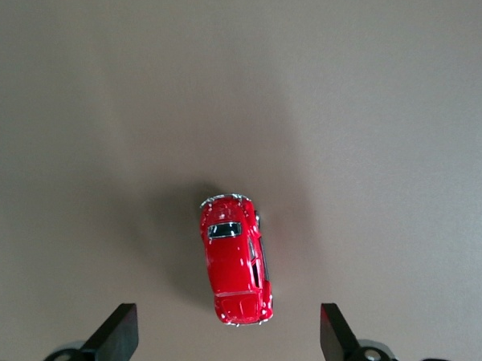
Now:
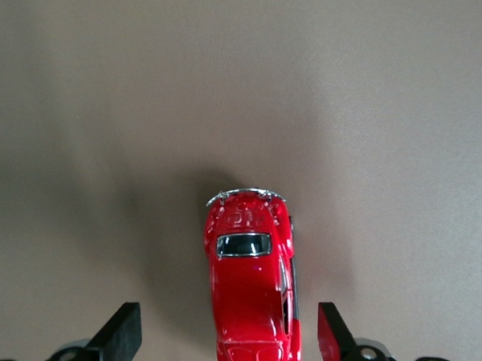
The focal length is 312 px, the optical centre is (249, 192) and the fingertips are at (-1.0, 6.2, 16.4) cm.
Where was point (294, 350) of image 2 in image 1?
[266, 301]
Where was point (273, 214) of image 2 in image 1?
[243, 210]
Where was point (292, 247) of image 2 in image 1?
[258, 230]
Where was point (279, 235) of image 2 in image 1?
[248, 223]
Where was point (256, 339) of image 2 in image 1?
[239, 292]
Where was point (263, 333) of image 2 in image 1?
[243, 287]
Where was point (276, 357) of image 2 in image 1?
[254, 305]
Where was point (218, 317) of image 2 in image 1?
[212, 279]
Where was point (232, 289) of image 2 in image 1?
[220, 260]
